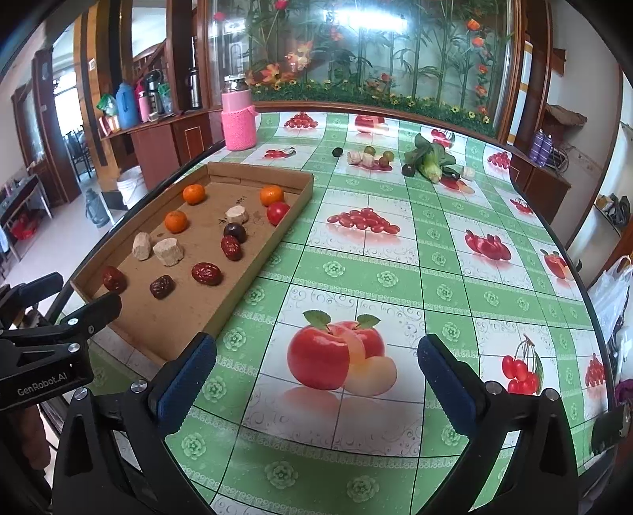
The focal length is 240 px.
Looking through the camera, the point at (186, 376) is about 74 millimetres away.
Measured point to point, the point at (375, 205) and the point at (186, 376) are 331 millimetres apart.
In camera coordinates, the point at (144, 375) has a depth of 160 millimetres.
Out of the point at (378, 102) and the point at (505, 295), the one further from the camera is the point at (378, 102).
The real-world distance between the point at (214, 279) and the point at (144, 375) is approximately 118 millimetres.
The estimated depth of the point at (495, 174) from the camera is 495 millimetres.
